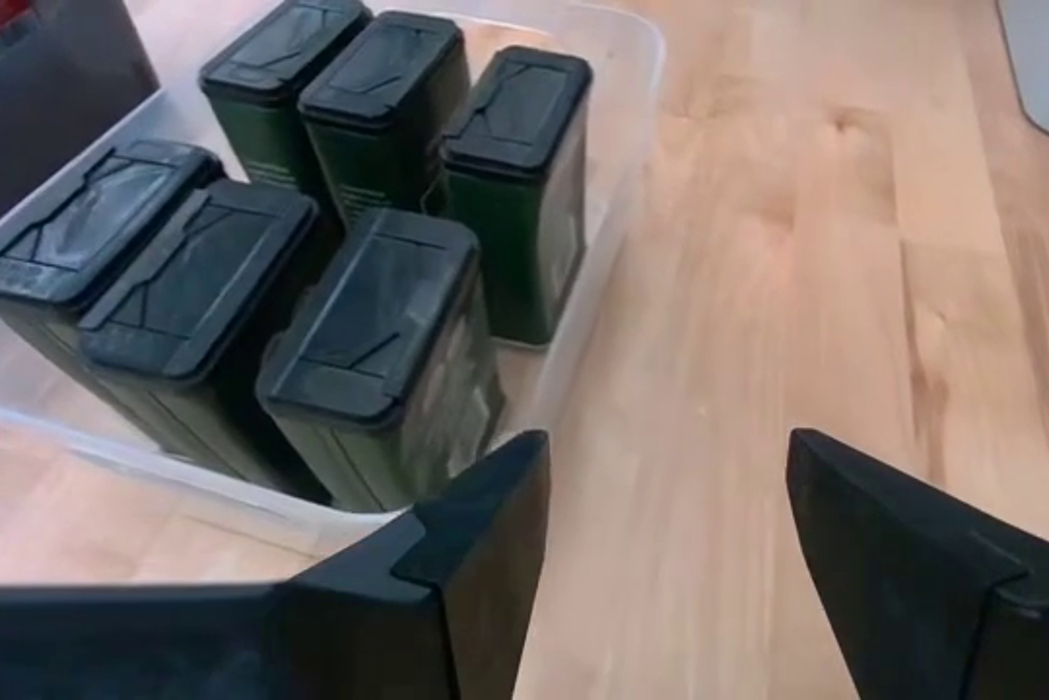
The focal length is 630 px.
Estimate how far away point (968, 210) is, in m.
0.290
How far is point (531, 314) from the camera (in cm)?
21.2
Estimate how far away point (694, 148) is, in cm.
30.8
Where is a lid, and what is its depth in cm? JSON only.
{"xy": [162, 323], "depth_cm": 13.1}
